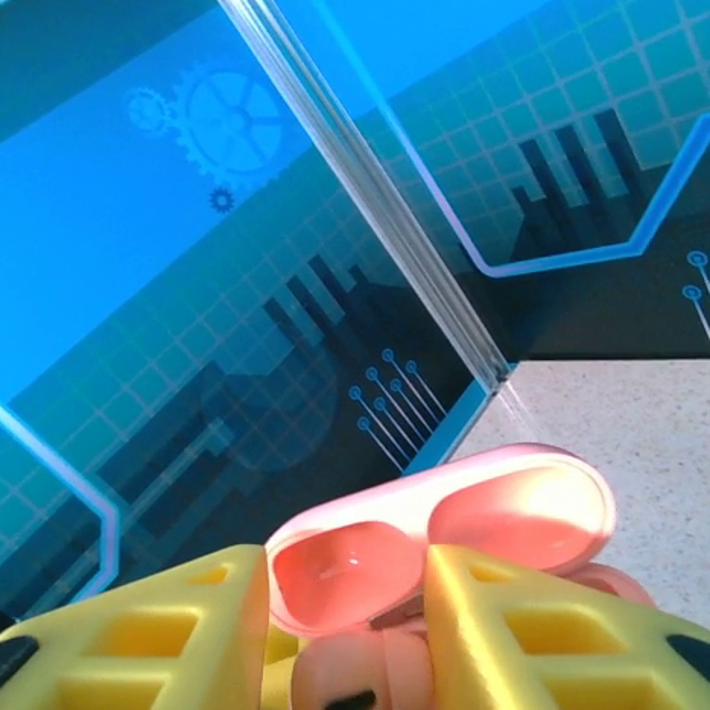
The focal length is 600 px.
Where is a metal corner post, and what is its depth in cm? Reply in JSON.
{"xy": [250, 6], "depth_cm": 69.3}
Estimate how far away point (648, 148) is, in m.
0.537
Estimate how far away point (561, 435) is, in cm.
68.3
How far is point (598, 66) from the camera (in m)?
0.517
